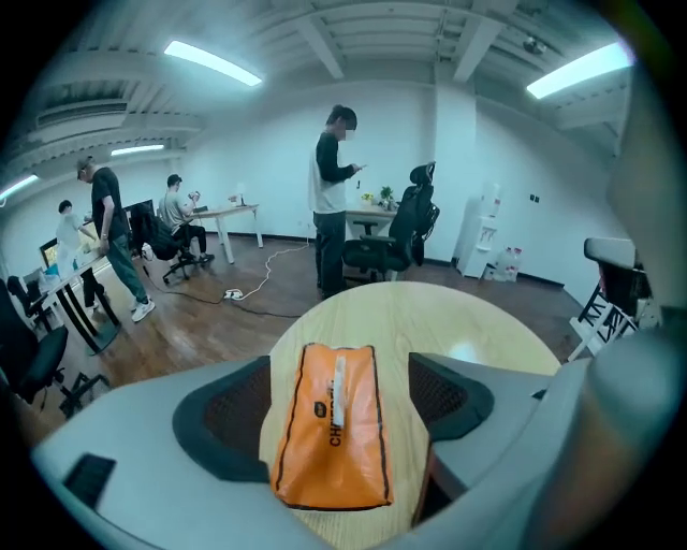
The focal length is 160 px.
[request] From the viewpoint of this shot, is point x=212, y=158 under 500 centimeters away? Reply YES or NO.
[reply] YES
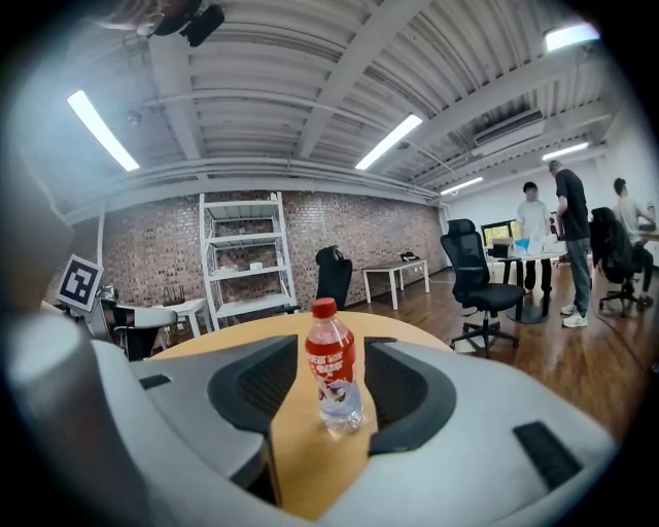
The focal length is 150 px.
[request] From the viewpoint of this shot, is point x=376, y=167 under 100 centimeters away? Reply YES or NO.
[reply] NO
